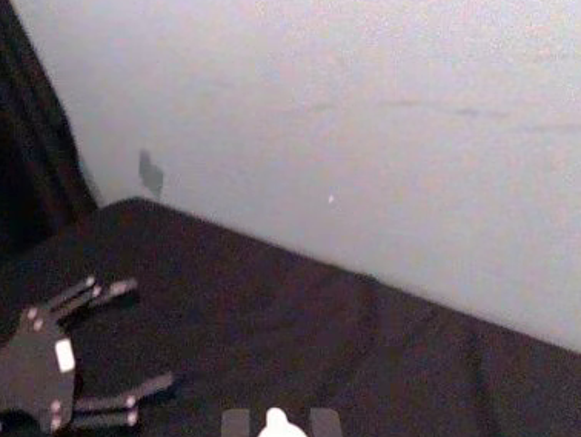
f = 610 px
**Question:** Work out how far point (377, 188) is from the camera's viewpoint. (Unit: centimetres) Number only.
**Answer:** 51.4

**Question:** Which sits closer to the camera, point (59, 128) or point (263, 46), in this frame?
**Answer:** point (263, 46)

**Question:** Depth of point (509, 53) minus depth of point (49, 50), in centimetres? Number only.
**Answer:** -45.8

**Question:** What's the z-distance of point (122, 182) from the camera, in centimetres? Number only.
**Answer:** 88.6

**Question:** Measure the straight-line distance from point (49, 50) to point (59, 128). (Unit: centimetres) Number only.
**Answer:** 13.0

